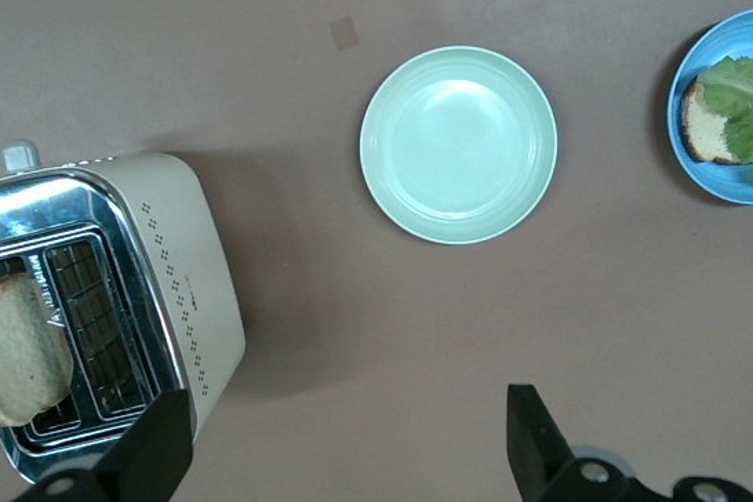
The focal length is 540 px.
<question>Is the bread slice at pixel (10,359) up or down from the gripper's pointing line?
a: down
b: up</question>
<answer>a</answer>
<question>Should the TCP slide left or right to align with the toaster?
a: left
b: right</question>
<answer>a</answer>
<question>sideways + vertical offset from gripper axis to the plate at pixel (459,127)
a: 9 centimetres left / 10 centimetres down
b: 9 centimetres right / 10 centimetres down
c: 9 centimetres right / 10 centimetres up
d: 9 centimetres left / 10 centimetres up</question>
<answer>c</answer>
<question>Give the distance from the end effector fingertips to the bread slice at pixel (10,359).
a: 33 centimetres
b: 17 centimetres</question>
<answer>a</answer>
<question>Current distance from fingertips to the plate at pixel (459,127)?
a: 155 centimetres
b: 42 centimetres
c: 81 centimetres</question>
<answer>b</answer>
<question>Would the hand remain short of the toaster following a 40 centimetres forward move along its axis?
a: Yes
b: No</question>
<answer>b</answer>
